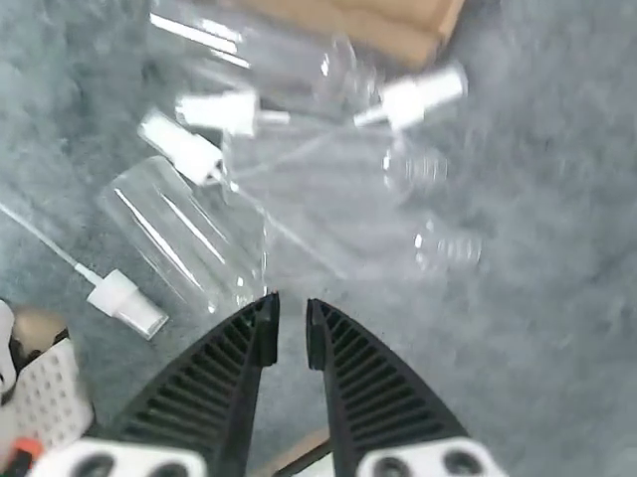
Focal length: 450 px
Range to the spot at <220, 42>, in meters? No need to be exact.
About 0.25 metres from the camera.
What is the distance between the spot at <152, 248> and the spot at <532, 159>, measured point to point, in meters? No need to be exact.
Straight line: 0.22 metres.
Range to the spot at <406, 116>, in meters? No need to be exact.
Estimated at 0.25 metres.
